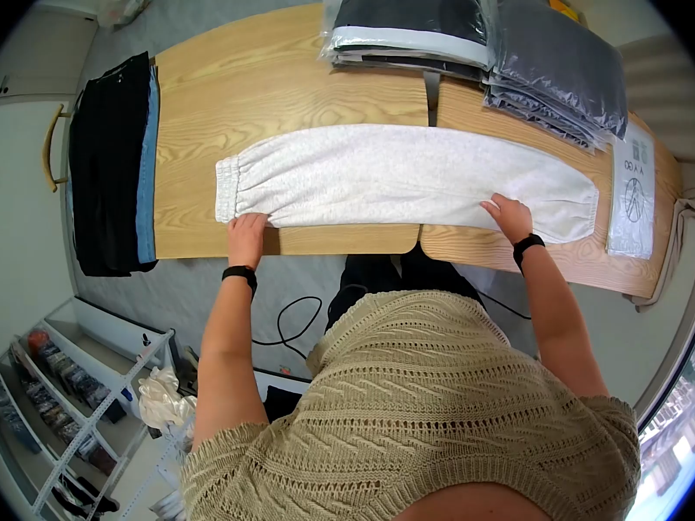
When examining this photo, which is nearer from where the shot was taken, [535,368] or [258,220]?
[535,368]

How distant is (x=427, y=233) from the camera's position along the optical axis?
0.528 metres

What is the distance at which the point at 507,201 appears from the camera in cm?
43.7

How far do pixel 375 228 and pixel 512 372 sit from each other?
1.310 feet

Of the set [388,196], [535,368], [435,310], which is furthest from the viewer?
[388,196]

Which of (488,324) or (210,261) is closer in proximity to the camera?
(488,324)

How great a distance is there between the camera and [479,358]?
21.3 cm

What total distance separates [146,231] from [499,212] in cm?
84.1

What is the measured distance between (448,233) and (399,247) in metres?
0.109

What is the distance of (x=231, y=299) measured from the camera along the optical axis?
0.392 m

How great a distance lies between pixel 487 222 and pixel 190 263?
4.992ft

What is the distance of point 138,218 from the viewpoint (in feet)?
1.846

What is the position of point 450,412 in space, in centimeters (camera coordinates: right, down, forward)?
(7.9, 11.5, 16.8)

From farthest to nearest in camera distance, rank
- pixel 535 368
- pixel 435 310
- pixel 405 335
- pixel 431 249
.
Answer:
pixel 431 249 > pixel 435 310 > pixel 405 335 > pixel 535 368

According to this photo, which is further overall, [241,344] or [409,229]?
[409,229]

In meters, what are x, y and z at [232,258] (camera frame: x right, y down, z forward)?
(-0.216, -0.005, 0.473)

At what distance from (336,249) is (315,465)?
453 millimetres

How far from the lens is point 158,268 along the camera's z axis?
148.7 cm

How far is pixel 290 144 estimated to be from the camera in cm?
46.3

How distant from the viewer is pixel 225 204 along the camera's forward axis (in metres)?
0.490

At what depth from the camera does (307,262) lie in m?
1.383

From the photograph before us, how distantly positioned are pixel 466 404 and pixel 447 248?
0.398 metres

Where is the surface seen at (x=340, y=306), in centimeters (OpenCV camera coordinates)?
(-1.6, 10.3, 59.7)
